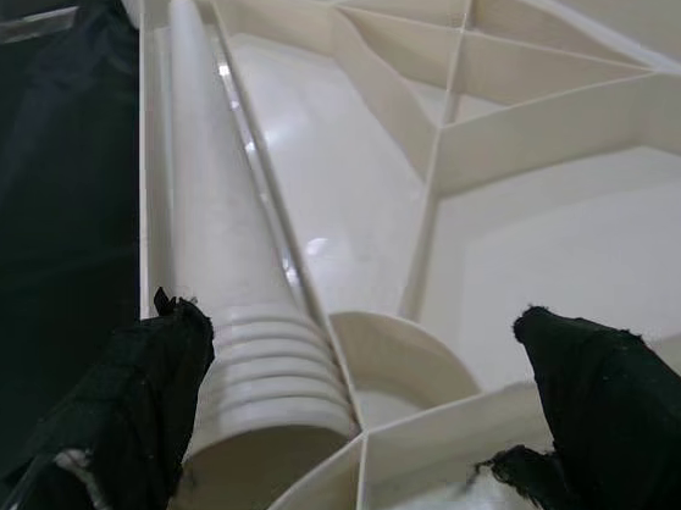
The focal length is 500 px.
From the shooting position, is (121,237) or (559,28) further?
(559,28)

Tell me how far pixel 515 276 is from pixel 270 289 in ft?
0.287

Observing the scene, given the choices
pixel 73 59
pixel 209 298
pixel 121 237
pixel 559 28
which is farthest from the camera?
pixel 73 59

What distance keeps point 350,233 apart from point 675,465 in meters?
0.144

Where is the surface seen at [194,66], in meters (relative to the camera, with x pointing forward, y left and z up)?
(0.271, 0.079, 0.103)

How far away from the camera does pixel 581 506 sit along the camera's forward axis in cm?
7.8

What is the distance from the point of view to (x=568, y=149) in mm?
217

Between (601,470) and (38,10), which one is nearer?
(601,470)

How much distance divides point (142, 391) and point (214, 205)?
119 millimetres

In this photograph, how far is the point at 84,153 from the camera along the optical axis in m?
0.277

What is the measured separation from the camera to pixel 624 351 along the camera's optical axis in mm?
73

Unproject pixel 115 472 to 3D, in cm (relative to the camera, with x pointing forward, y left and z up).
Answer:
(6.1, 2.8, -2.8)

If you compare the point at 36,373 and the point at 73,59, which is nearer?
the point at 36,373

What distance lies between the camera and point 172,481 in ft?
0.260

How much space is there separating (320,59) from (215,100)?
89 millimetres

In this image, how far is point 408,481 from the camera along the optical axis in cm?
12.1

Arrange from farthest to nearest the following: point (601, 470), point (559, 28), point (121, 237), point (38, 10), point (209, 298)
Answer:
point (38, 10) > point (559, 28) > point (121, 237) > point (209, 298) > point (601, 470)

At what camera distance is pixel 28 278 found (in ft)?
0.683

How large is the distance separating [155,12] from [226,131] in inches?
8.08

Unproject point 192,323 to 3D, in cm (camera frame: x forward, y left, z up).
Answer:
(9.5, 2.9, -1.3)

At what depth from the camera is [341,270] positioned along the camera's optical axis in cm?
18.2

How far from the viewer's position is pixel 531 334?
9.9cm

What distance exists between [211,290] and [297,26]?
0.249m
